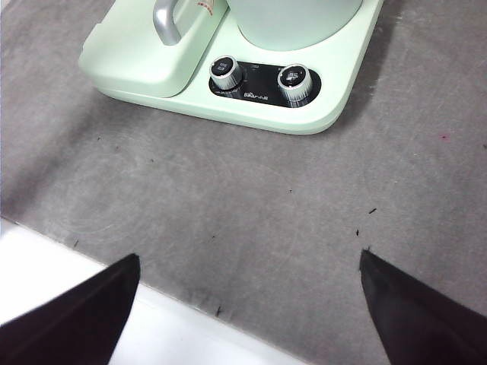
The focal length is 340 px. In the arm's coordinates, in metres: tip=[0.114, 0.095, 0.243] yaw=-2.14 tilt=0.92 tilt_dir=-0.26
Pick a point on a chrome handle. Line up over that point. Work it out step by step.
Chrome handle: at (168, 32)
Going straight down, the gripper lands at: (342, 325)
Offset right in the image ≈ -0.140 m
Offset up in the image ≈ 0.299 m
Image right, in the arm's axes = (cos(yaw), sin(yaw)) = (cos(-2.14), sin(-2.14)) = (-0.539, -0.842)
Image up, in the arm's axes = (-sin(yaw), cos(yaw)) = (0.842, -0.539)
Move = offset right × image right + offset up × image up = -0.140 × (-0.539, -0.842) + 0.299 × (0.842, -0.539) = (0.327, -0.043) m
Target = tip + move = (0.114, 0.095) + (0.327, -0.043) = (0.441, 0.052) m
Length of the move = √(0.327² + (-0.043)²) = 0.330 m
Lined up to begin with (within 0.02 m)? 0.330 ≥ 0.02, so no
